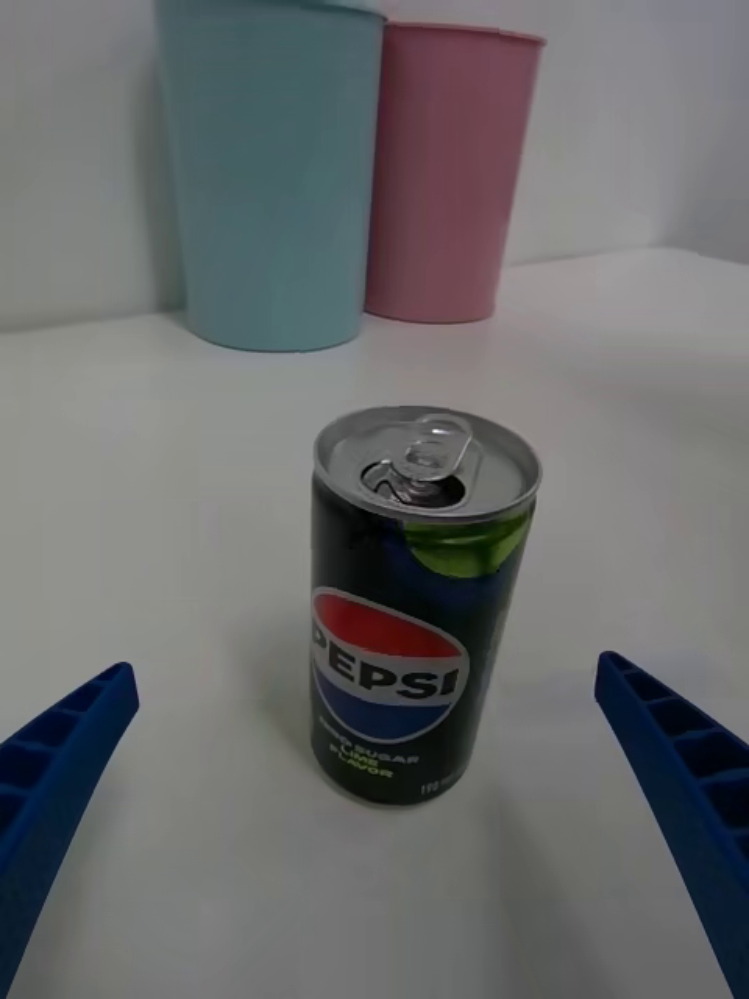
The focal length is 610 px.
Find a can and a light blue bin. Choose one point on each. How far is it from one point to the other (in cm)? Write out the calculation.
Can: at (417, 547), depth ~ 12.5 cm
Light blue bin: at (273, 133), depth ~ 40.0 cm
Gap across the image ~ 26.2 cm
Depth gap = 40.0 - 12.5 = 27.5 cm
Total distance = sqrt(gap across the image**2 + depth gap**2) = sqrt(26.2**2 + 27.5**2) = 38.0 cm
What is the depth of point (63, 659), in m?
0.215
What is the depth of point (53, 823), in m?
0.102
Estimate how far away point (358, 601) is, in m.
0.137
